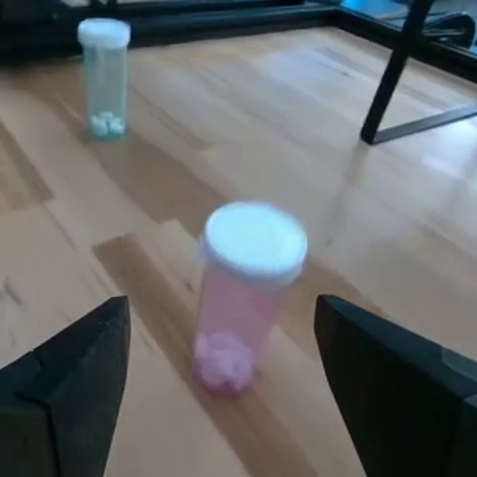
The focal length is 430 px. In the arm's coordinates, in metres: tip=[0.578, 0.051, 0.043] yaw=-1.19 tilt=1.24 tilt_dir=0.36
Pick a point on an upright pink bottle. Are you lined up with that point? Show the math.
Upright pink bottle: at (240, 312)
Where the gripper would land, going straight down: (230, 310)
Offset right in the image ≈ 0.004 m
Offset up in the image ≈ 0.004 m
Image right, in the arm's axes = (cos(yaw), sin(yaw)) = (cos(-1.19), sin(-1.19)) = (0.372, -0.928)
Image up, in the arm's axes = (-sin(yaw), cos(yaw)) = (0.928, 0.372)
Move = offset right × image right + offset up × image up = 0.004 × (0.372, -0.928) + 0.004 × (0.928, 0.372) = (0.005, -0.002) m
Target = tip + move = (0.578, 0.051) + (0.005, -0.002) = (0.583, 0.049) m
Distance to move = √(0.005² + (-0.002)²) = 0.005 m
Lined up (within 0.02 m)? 0.005 < 0.02, so yes
